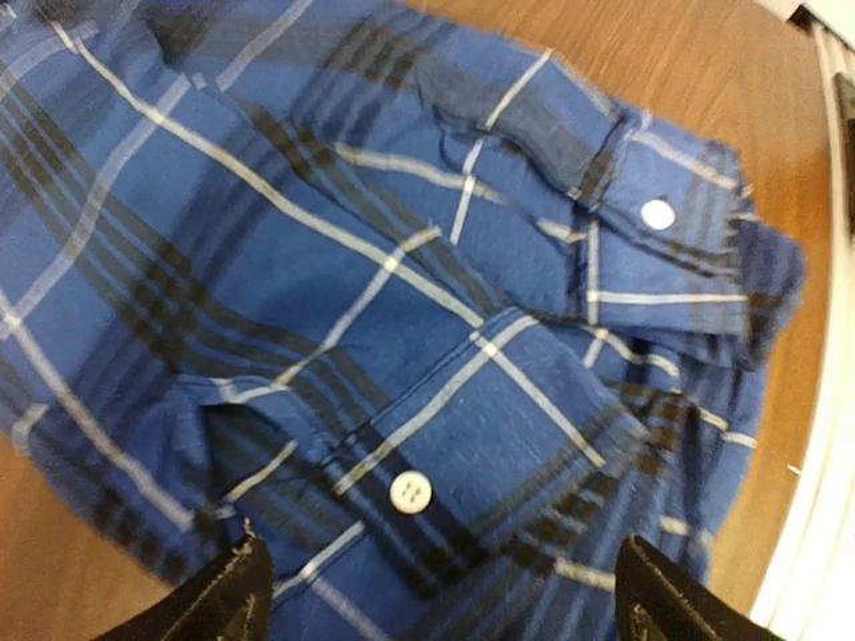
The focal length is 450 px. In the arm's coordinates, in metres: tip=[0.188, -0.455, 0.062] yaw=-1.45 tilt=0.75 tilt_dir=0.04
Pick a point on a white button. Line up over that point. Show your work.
White button: at (410, 493)
Spot straight below the gripper: (435, 547)
Gap right in the picture: about -0.007 m
Gap up in the picture: about 0.016 m
Picture right, in the arm's axes = (cos(yaw), sin(yaw)) = (cos(-1.45), sin(-1.45)) = (0.121, -0.993)
Picture up, in the arm's axes = (-sin(yaw), cos(yaw)) = (0.993, 0.121)
Move = gap right * picture right + gap up * picture up = -0.007 * (0.121, -0.993) + 0.016 * (0.993, 0.121) = (0.015, 0.009) m
Target = tip + move = (0.188, -0.455) + (0.015, 0.009) = (0.203, -0.446) m
Distance to move = sqrt(0.015^2 + 0.009^2) = 0.017 m
Lined up before the move (within 0.02 m)? 0.017 < 0.02, so yes
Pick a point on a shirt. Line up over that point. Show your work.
Shirt: at (335, 267)
Spot straight below the gripper: (435, 547)
Gap right in the picture: about -0.032 m
Gap up in the picture: about 0.083 m
Picture right, in the arm's axes = (cos(yaw), sin(yaw)) = (cos(-1.45), sin(-1.45)) = (0.121, -0.993)
Picture up, in the arm's axes = (-sin(yaw), cos(yaw)) = (0.993, 0.121)
Move = gap right * picture right + gap up * picture up = -0.032 * (0.121, -0.993) + 0.083 * (0.993, 0.121) = (0.079, 0.042) m
Target = tip + move = (0.188, -0.455) + (0.079, 0.042) = (0.267, -0.413) m
Distance to move = sqrt(0.079^2 + 0.042^2) = 0.089 m
Lined up before the move (within 0.02 m)? 0.089 >= 0.02, so no
